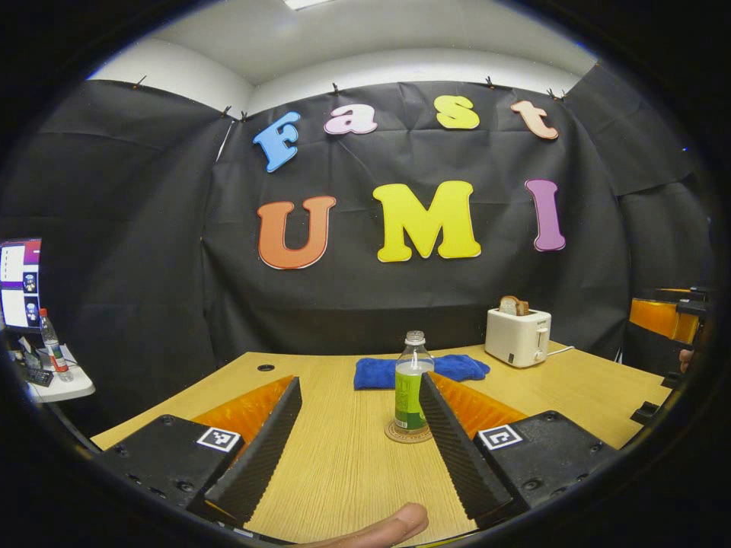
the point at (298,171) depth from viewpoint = 78.5 centimetres
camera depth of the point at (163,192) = 57.5 centimetres
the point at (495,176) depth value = 69.2 centimetres
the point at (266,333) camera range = 73.9 centimetres
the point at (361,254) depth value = 71.4 centimetres
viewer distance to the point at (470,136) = 70.9 centimetres
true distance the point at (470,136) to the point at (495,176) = 21.3 centimetres
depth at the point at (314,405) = 39.7 centimetres
